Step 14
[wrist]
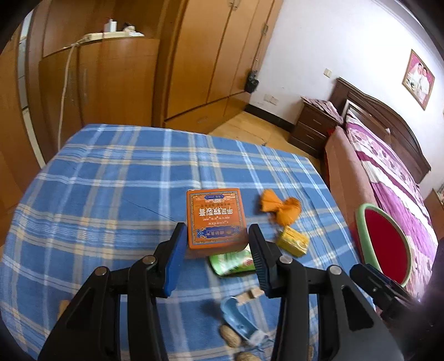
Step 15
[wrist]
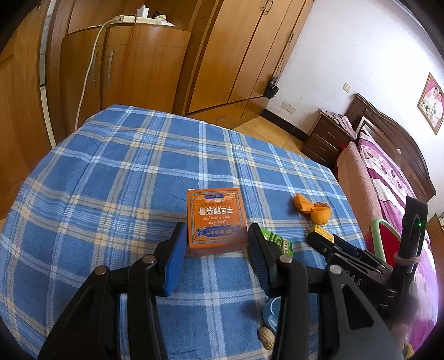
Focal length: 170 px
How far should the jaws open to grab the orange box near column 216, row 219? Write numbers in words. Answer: Forty-four millimetres
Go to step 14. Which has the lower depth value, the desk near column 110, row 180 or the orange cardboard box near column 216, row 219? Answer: The orange cardboard box
